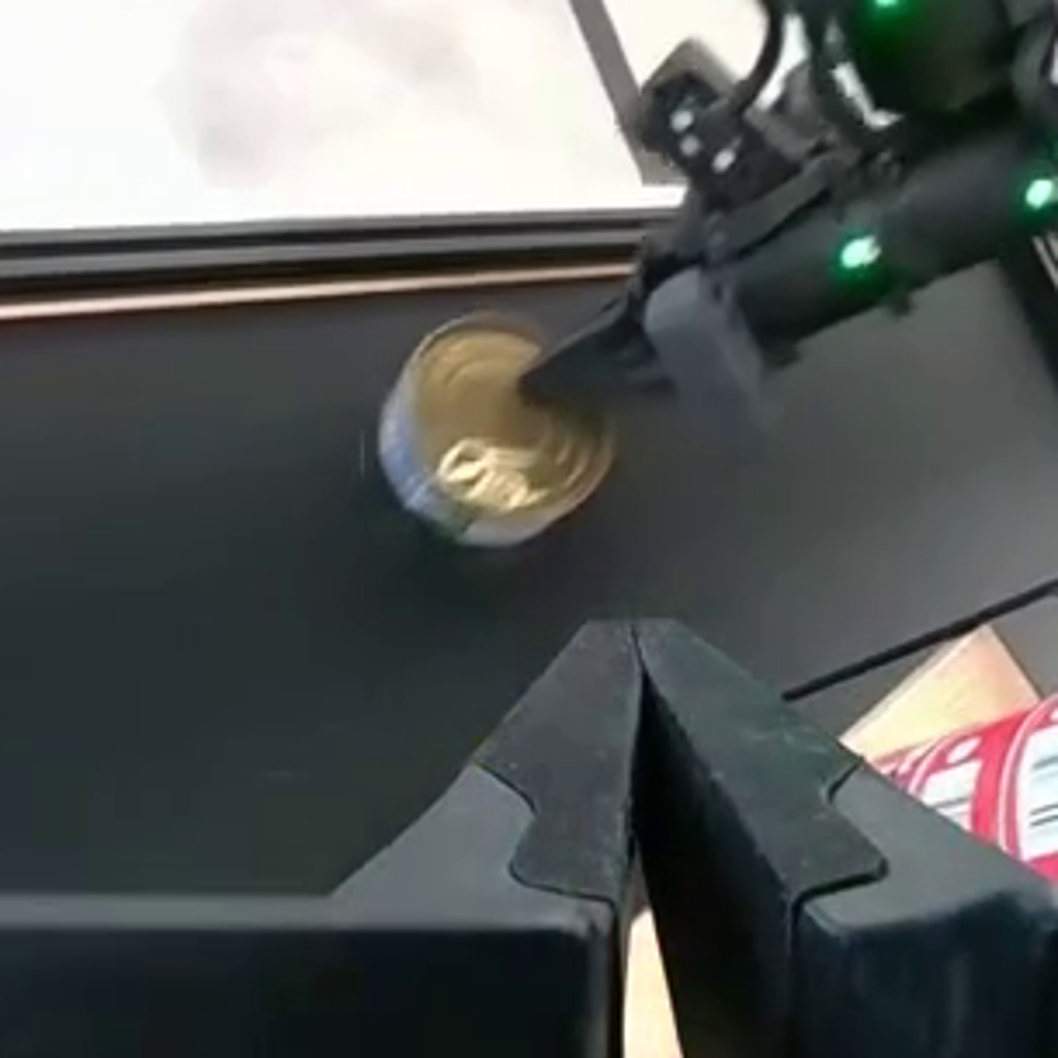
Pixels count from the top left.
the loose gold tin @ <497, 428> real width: 87 millimetres.
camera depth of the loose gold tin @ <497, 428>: 442 millimetres.
